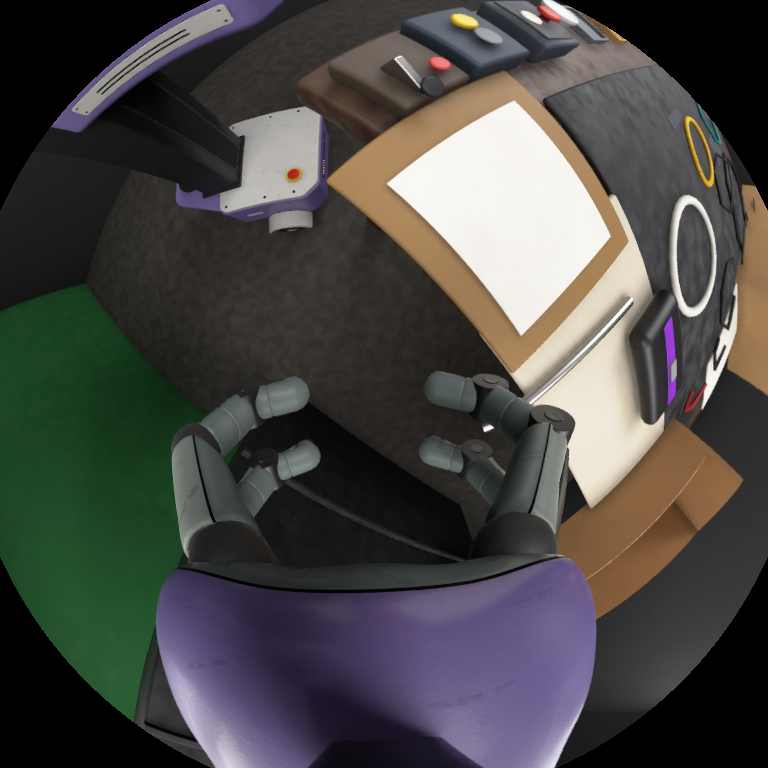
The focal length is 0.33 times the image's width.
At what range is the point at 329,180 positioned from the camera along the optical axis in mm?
153

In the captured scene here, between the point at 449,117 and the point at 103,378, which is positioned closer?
the point at 449,117

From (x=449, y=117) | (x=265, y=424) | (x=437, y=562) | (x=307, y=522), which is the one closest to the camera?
(x=449, y=117)

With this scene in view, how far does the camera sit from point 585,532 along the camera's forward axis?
381mm

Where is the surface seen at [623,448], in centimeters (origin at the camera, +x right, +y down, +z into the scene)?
(46.8, 12.6, 32.7)

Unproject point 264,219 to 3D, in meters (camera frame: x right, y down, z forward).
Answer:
(-0.442, -0.609, 0.729)

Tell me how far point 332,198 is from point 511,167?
31.54 inches

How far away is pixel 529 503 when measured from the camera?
1.68 inches

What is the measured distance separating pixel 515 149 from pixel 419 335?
0.829m

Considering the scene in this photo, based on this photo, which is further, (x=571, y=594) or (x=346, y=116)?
(x=346, y=116)

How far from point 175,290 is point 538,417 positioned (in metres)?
1.267

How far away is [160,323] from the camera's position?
836mm

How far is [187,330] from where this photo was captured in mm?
870

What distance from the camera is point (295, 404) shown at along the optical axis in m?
0.106

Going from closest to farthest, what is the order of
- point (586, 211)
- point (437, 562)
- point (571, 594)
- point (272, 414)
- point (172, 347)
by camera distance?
point (571, 594) → point (272, 414) → point (586, 211) → point (437, 562) → point (172, 347)

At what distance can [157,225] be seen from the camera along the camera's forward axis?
2.112 ft

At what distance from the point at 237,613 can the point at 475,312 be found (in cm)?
23.1

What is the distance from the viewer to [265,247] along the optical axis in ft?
2.548

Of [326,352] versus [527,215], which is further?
[326,352]

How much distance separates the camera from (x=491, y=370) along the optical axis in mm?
1049

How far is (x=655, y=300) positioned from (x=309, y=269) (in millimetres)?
956

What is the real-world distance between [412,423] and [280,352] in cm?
64.8

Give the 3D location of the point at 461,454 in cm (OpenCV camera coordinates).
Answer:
(3.8, 3.4, 11.7)
